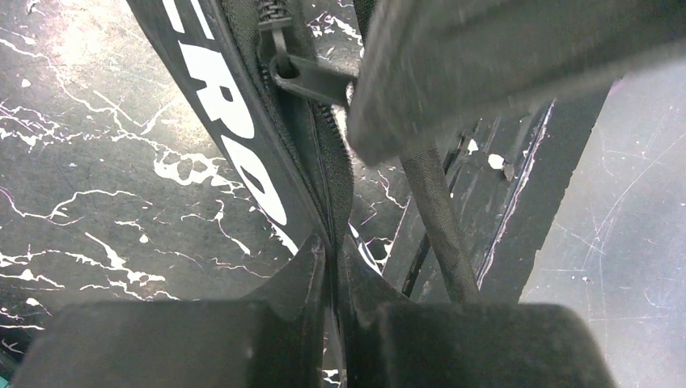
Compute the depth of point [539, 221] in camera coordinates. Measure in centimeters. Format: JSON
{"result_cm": 34.2}
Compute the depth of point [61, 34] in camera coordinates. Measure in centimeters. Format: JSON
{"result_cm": 22.5}
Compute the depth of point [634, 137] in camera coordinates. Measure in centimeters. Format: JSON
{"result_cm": 34.8}
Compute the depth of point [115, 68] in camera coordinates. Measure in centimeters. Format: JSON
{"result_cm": 23.6}
